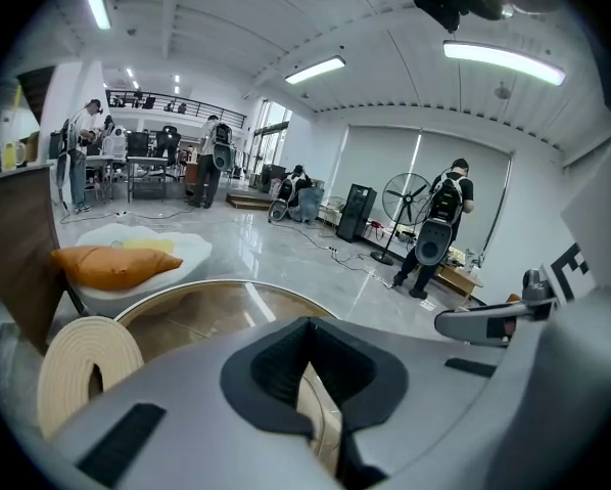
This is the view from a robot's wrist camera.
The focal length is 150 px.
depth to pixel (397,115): 2.13 metres
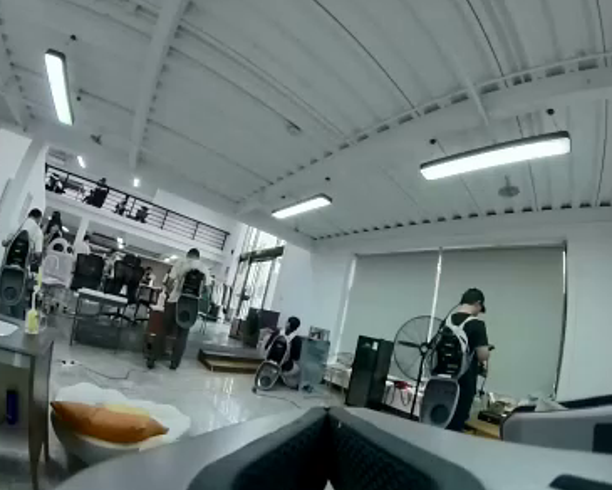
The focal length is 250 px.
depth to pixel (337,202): 3.69 metres
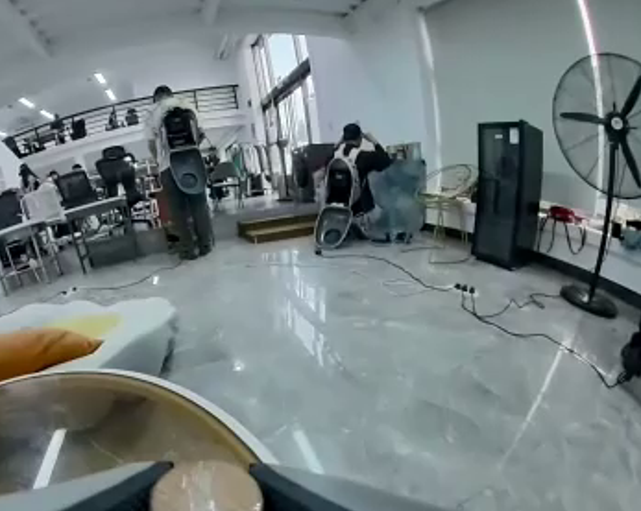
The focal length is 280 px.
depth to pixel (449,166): 3.20 metres
